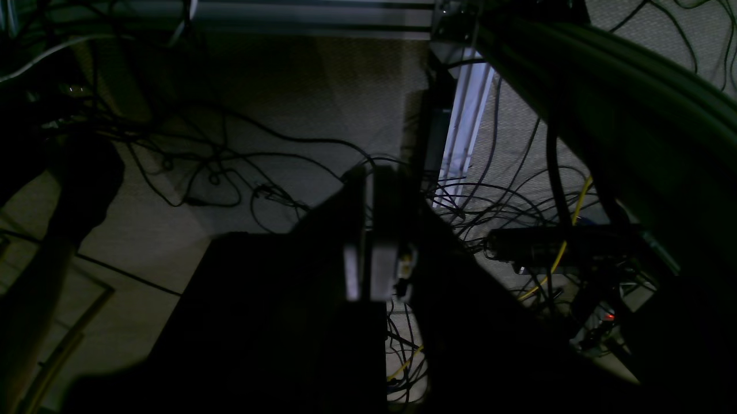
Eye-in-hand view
<question>Hey, which is nearer the camera, the point at (402, 31) or the point at (190, 89)?</question>
<answer>The point at (402, 31)</answer>
<question>Work out whether the point at (508, 229) or the point at (555, 160) is the more distant one.</question>
<answer>The point at (508, 229)</answer>
<question>Which is closer to where the photo was taken from, the point at (504, 194) or the point at (705, 219)?</question>
<answer>The point at (705, 219)</answer>
<question>Depth of the point at (110, 94) from the viewer? A rough figure will do.</question>
<answer>64 centimetres</answer>
